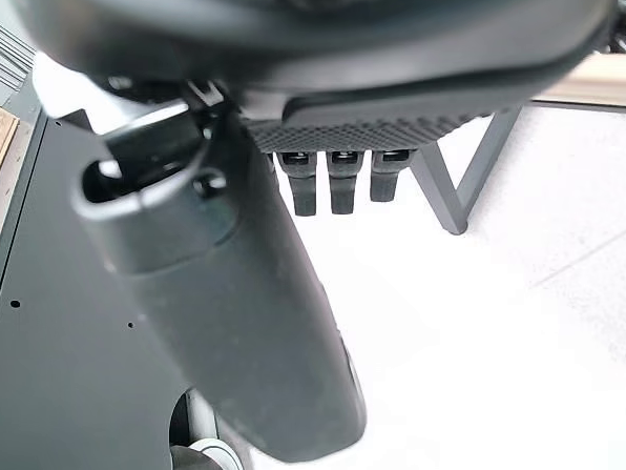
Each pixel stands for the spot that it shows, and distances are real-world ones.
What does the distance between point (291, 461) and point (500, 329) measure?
0.42 m

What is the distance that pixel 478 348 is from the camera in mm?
421

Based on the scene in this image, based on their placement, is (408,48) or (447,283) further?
(447,283)

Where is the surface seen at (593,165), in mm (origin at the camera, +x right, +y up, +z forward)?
(380, 94, 438)

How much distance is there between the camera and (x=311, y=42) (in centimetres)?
4.3

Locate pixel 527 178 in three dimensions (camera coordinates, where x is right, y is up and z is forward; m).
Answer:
(0.316, 0.084, 0.477)

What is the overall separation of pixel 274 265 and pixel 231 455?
596 mm

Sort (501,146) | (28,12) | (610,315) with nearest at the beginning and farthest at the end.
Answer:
(28,12) → (610,315) → (501,146)

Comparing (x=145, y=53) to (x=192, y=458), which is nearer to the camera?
(x=145, y=53)

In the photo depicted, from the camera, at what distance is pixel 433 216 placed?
0.53 metres

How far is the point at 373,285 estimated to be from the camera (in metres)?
0.54

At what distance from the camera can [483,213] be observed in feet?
1.60

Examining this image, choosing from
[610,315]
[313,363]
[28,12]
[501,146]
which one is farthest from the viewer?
[501,146]

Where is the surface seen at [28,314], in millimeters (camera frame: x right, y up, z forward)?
(-376, -106, 406)

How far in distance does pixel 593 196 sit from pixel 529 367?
23.9 centimetres

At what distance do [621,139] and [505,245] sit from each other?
0.666ft

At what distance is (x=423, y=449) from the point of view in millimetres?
407

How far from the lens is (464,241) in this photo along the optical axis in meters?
0.49

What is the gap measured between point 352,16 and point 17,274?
0.57 meters

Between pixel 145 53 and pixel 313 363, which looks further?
pixel 313 363

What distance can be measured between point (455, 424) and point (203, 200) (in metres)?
0.47

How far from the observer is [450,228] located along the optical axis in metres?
0.50

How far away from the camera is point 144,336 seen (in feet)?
1.72
